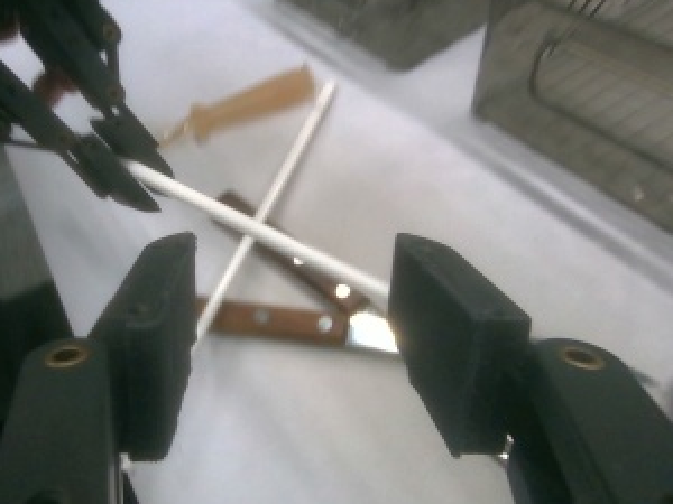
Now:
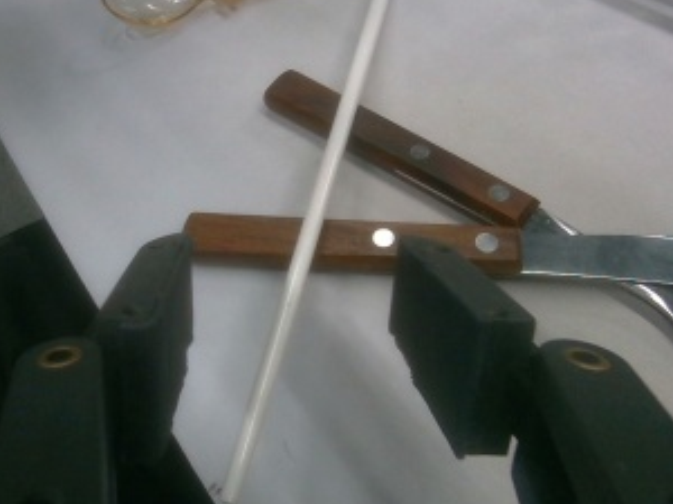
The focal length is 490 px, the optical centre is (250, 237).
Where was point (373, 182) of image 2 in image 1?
[271, 275]
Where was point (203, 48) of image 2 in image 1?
[178, 166]
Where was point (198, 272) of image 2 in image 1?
hidden
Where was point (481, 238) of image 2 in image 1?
[322, 320]
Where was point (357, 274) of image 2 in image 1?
[247, 339]
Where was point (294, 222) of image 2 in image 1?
[208, 302]
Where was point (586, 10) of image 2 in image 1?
[447, 155]
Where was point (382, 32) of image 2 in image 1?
[302, 163]
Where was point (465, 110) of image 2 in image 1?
[345, 227]
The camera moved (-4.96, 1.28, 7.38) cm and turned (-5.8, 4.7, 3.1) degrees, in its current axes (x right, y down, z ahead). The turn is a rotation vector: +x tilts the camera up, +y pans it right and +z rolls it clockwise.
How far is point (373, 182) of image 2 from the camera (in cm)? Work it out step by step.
Same point in image 1: (271, 275)
Lens distortion: small
With the camera's turn undone = (271, 275) rotated by (5.8, -4.7, -3.1) degrees = (231, 225)
Parallax in x = 231 - 373 = -142 px
Pixels from centre = 231 - 250 = -19 px
Depth = (focal length * move right - pixels from centre * move ahead) / parallax = (490 * (-4.96) - (-19) * 7.38) / (-142) = (-2430.4 - (-140.22)) / (-142) = -2290.18 / (-142) = 16.1 cm
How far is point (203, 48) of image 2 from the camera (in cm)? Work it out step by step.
Same point in image 1: (178, 166)
Lens distortion: small
With the camera's turn undone = (178, 166) rotated by (5.8, -4.7, -3.1) degrees = (129, 118)
Parallax in x = 129 - 203 = -74 px
Pixels from centre = 129 - 250 = -121 px
Depth = (focal length * move right - pixels from centre * move ahead) / parallax = (490 * (-4.96) - (-121) * 7.38) / (-74) = (-2430.4 - (-892.98)) / (-74) = -1537.42 / (-74) = 20.8 cm
